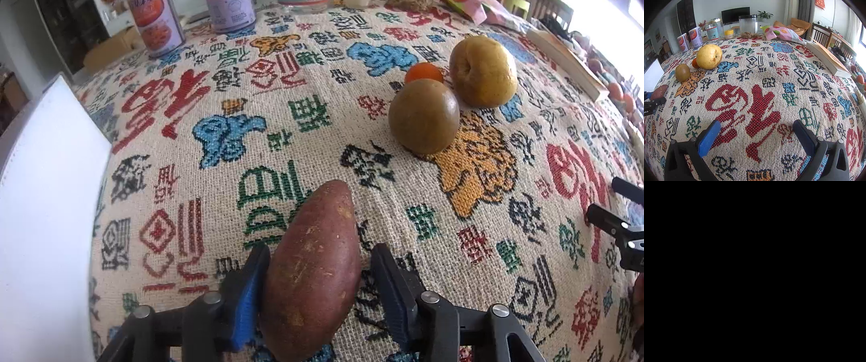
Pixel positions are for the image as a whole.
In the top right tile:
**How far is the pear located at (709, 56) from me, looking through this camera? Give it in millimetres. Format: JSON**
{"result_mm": 148}

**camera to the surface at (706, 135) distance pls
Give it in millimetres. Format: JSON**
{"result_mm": 69}

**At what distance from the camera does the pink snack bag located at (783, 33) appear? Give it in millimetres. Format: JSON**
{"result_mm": 274}

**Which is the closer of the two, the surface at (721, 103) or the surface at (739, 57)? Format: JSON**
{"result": "surface at (721, 103)"}

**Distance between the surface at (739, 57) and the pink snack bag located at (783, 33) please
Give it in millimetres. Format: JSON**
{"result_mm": 228}

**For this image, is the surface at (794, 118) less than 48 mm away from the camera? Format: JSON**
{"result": false}

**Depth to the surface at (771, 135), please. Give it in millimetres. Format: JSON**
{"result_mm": 101}

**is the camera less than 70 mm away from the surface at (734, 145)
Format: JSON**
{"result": false}

